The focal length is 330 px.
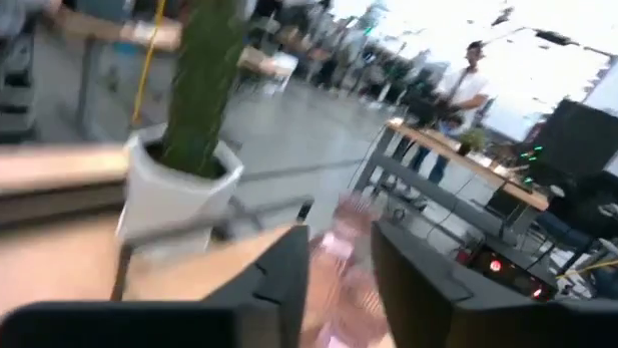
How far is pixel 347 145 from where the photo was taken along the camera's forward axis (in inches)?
175.96

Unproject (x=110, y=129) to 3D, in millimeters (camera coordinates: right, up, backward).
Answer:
(-1392, 308, -2250)

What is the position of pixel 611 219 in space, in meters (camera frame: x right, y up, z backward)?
(2.226, -0.332, -2.346)

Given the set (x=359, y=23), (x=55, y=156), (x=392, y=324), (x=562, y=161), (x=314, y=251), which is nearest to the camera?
(x=392, y=324)

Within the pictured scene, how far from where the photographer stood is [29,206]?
410 mm

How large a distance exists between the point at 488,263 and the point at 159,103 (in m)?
2.939

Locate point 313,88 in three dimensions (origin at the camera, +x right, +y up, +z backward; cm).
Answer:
(7.5, 163.5, -623.5)

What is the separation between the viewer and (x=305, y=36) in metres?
5.798

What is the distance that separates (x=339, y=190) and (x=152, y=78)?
2.278m

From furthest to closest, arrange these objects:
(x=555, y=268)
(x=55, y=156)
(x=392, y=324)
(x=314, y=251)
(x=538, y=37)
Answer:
(x=538, y=37), (x=555, y=268), (x=55, y=156), (x=314, y=251), (x=392, y=324)

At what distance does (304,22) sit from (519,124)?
3.856 m

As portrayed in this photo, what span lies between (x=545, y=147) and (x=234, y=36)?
2.854 metres

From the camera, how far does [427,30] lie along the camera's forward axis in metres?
4.798

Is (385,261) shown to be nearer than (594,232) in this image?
Yes

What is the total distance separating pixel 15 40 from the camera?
5.207 ft

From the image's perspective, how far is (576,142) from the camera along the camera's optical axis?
237.6 cm

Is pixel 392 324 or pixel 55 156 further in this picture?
pixel 55 156

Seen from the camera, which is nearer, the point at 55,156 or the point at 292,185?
the point at 55,156

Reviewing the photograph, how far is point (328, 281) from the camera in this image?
26.9 cm

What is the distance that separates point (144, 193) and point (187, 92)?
0.128 meters

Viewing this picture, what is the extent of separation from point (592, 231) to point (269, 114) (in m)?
3.491

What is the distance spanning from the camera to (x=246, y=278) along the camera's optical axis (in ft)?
0.215

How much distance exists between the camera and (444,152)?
2.333 metres
